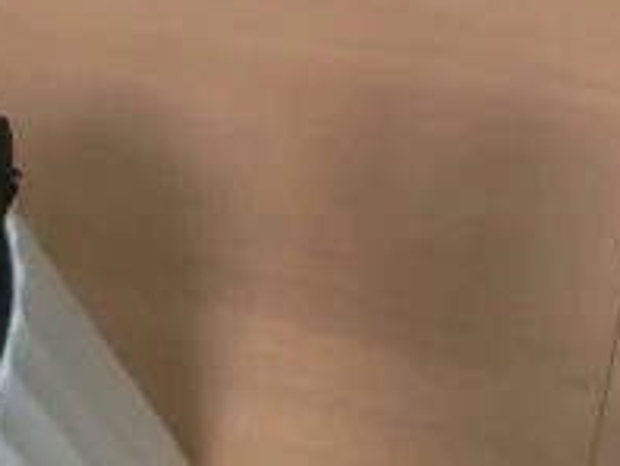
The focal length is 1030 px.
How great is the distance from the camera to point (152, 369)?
47.3cm

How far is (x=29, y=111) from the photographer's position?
0.570 metres

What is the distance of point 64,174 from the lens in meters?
0.545

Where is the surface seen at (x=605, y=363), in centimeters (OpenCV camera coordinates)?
(12.9, 5.7, 45.0)

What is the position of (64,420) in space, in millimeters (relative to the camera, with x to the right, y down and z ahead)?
(-65, 49, 276)

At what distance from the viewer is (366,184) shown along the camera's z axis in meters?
0.517

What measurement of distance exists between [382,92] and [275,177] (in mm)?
78

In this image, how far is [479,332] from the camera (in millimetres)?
465

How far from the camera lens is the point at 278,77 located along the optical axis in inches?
22.34

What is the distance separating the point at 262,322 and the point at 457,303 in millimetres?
90

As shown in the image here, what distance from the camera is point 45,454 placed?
0.878ft

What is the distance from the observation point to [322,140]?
1.759ft

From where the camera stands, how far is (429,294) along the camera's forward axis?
0.479 meters

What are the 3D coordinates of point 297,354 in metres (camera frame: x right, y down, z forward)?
(-0.006, 0.054, 0.468)

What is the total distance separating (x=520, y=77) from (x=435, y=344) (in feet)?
0.551
